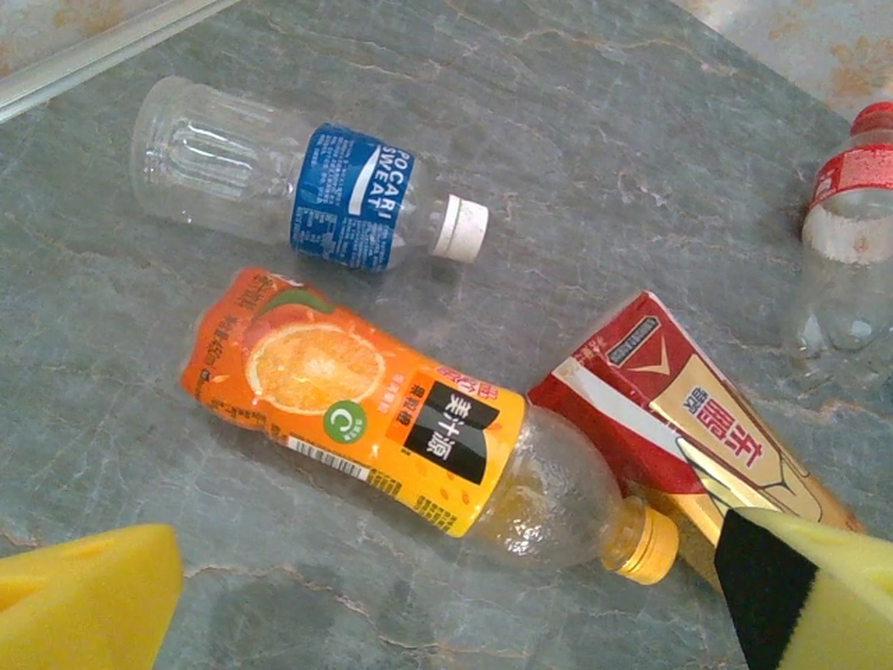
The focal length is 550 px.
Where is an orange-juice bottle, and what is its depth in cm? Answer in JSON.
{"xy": [289, 366], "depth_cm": 19.9}
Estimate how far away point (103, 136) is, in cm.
29.1
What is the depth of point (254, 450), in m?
0.241
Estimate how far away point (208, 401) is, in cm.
20.4
